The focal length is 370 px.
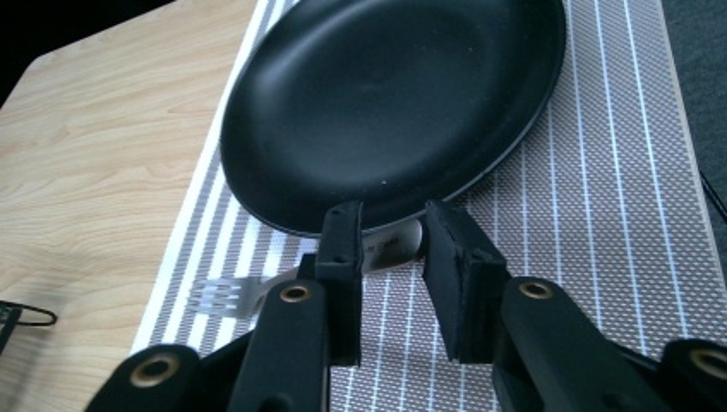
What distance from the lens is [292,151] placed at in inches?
9.43

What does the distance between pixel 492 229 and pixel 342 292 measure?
0.120 metres

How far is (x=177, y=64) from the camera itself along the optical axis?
377 millimetres

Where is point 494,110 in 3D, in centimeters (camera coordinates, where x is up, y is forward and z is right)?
(4.7, 18.6, 6.6)

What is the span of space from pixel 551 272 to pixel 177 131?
1.019 ft

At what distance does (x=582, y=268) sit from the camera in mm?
154

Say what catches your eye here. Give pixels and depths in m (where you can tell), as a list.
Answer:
- plate (386, 95): 0.226 m
- tines (228, 297)

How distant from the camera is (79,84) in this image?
46.6 centimetres

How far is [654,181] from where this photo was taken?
0.510 ft

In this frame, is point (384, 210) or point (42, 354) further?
point (42, 354)

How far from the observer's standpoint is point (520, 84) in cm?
18.0

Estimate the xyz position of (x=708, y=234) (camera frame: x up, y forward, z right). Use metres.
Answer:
(-0.011, 0.140, 0.131)

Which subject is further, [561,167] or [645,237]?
[561,167]

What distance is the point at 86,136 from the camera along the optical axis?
0.399m

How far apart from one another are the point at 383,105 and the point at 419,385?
152 millimetres

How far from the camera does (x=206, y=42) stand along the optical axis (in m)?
0.372

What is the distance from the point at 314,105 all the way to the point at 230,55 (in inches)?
5.79

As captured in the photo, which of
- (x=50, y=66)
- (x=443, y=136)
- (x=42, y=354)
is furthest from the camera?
(x=50, y=66)
